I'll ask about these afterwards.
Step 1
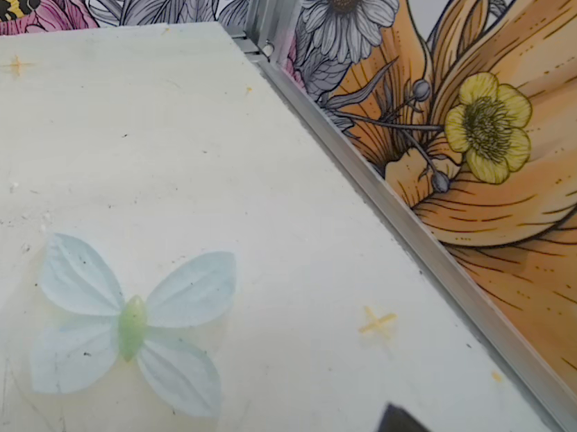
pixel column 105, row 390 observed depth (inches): 7
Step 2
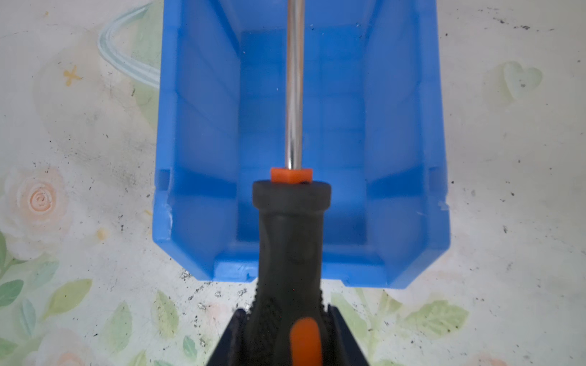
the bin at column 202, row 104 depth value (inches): 6
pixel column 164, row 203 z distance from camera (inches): 5
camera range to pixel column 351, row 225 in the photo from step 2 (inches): 9
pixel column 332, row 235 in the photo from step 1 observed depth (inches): 11
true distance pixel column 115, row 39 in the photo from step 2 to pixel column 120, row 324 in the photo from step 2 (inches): 11
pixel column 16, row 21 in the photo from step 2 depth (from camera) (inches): 11
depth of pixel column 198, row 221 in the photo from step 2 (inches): 6
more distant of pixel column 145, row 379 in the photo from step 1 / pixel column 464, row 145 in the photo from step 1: pixel column 464, row 145 in the photo from step 1
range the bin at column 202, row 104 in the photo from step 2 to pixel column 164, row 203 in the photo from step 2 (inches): 3
